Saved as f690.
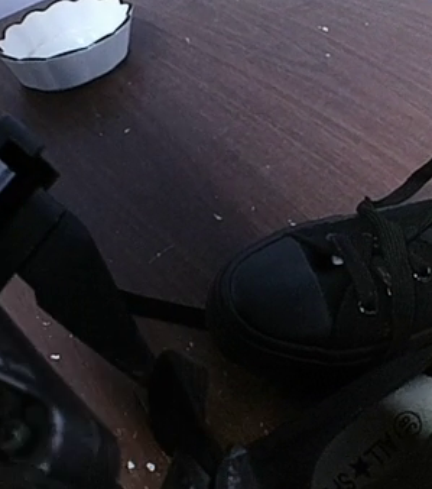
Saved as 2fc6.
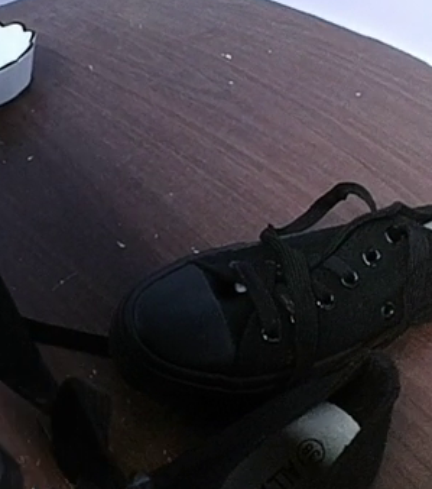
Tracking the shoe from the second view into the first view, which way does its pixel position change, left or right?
right
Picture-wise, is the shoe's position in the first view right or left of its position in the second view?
right
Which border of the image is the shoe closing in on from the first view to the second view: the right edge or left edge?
left edge
